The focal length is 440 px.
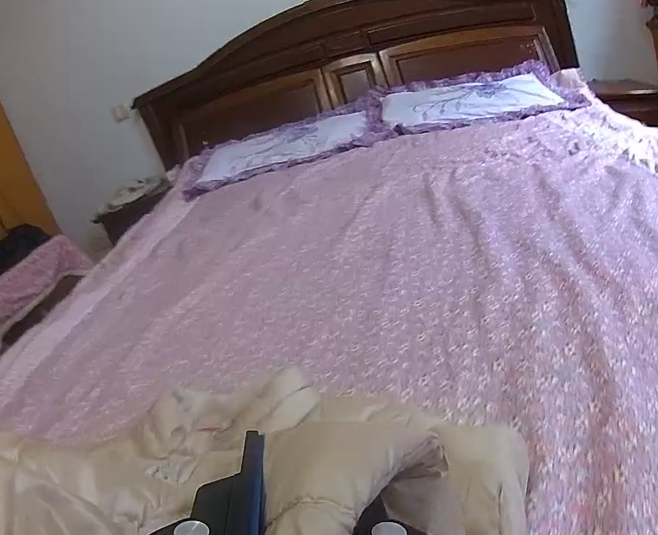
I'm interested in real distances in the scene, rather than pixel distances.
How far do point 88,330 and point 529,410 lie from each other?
2.499ft

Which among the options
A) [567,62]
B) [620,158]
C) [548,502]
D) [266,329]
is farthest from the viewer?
[567,62]

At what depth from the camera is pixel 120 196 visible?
1978mm

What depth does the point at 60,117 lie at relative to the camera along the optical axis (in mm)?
2028

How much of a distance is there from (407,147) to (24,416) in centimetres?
114.1

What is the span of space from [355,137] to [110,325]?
995 mm

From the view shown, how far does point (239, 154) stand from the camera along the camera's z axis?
1.70m

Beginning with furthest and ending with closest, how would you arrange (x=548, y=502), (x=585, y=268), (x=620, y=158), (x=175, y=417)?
1. (x=620, y=158)
2. (x=585, y=268)
3. (x=175, y=417)
4. (x=548, y=502)

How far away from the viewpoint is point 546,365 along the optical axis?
347mm

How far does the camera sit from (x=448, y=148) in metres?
1.15

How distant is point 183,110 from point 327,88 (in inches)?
27.19

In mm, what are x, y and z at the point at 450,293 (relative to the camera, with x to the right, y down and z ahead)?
(142, 27, 507)

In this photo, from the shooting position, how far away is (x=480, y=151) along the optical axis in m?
1.04

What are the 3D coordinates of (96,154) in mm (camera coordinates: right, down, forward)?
(-1219, -654, 2115)

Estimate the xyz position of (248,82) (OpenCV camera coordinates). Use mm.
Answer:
(-344, -852, 1879)

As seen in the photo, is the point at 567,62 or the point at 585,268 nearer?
the point at 585,268

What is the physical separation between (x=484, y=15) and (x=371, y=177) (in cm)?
121.7

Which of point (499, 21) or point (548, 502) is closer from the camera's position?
point (548, 502)

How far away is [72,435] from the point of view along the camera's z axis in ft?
1.50

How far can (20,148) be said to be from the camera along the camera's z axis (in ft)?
6.82

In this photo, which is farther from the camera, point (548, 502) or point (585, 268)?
point (585, 268)

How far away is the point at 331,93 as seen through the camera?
72.14 inches

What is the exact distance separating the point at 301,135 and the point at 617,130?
1.10 metres
